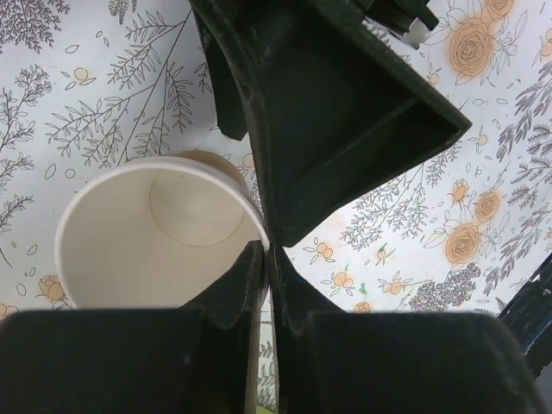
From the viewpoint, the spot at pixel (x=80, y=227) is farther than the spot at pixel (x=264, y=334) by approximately 1.4 inches.
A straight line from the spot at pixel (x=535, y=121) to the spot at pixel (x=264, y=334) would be 13.0 inches long.
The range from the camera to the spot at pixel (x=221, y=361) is 1.8 inches.
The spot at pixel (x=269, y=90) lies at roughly 3.3 inches from the camera.
